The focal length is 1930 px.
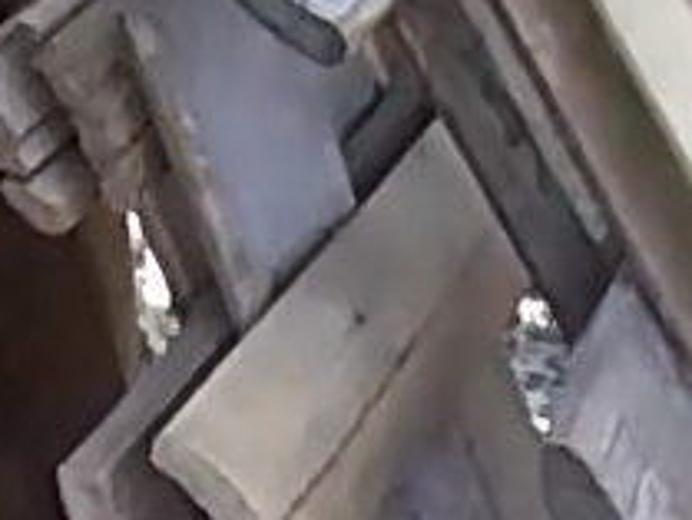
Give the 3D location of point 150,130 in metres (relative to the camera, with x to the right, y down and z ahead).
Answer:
(-0.042, -0.027, 0.408)

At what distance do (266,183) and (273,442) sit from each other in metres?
0.076

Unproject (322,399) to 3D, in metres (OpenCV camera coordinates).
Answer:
(-0.005, 0.028, 0.399)

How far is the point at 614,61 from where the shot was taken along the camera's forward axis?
0.387 m

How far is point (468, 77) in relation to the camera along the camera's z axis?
1.395 feet

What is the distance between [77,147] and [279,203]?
0.052m

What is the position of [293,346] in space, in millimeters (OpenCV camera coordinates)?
(-11, 18, 400)

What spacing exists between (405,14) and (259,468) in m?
0.107

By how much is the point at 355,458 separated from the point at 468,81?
0.087m

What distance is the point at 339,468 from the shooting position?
39.3 cm

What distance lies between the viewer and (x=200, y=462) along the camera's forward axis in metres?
0.373

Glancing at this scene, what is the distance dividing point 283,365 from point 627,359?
69mm

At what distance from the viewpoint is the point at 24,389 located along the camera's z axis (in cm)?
57.5

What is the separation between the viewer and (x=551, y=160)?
1.441ft

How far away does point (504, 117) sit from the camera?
1.418 ft

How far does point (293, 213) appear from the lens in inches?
17.40

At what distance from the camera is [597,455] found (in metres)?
0.365

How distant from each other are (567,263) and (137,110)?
0.106 m
